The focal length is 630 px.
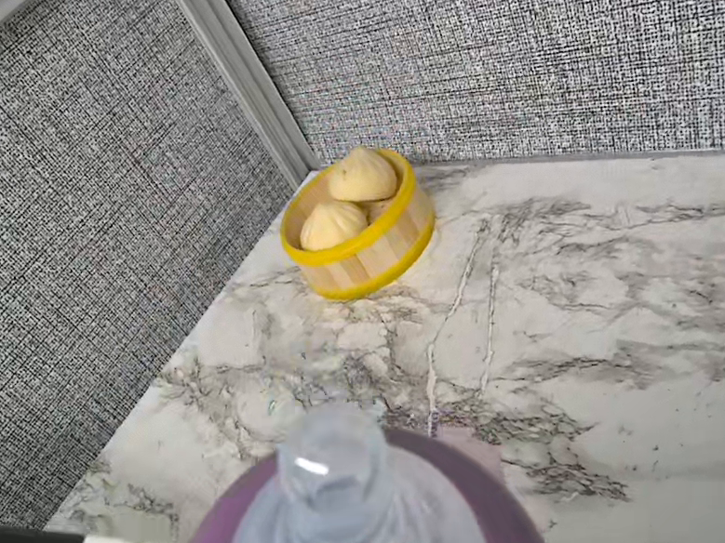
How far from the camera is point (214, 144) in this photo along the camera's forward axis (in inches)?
35.01

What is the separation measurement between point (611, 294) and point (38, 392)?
63.4cm

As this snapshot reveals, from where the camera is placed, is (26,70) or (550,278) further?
(26,70)

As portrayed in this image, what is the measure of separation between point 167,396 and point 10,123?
1.102 feet

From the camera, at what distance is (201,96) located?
0.870 metres

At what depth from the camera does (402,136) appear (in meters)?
0.829

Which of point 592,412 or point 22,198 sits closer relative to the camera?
point 592,412

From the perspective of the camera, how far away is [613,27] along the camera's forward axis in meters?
0.572

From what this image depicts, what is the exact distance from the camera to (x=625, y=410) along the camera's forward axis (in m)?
0.456

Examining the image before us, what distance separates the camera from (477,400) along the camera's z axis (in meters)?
0.522

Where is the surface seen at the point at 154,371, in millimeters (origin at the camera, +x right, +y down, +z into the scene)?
(-285, 127, 833)

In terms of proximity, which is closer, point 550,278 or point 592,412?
point 592,412

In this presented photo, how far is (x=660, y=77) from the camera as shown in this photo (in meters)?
0.575

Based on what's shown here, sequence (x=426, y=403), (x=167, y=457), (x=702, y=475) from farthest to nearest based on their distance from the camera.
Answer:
(x=167, y=457), (x=426, y=403), (x=702, y=475)

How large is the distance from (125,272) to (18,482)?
0.263 meters

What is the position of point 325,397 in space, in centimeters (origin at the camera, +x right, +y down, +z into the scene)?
(-3.8, 11.6, 60.8)

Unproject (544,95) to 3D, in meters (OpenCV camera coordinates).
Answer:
(0.185, -0.168, 0.659)

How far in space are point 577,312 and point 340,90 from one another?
0.455 metres

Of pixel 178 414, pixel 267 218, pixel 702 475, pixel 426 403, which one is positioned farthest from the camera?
pixel 267 218

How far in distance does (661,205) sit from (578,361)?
17.1 centimetres

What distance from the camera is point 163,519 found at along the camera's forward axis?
0.595 m

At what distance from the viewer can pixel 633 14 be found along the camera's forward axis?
1.820 ft

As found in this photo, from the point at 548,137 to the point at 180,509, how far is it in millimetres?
525
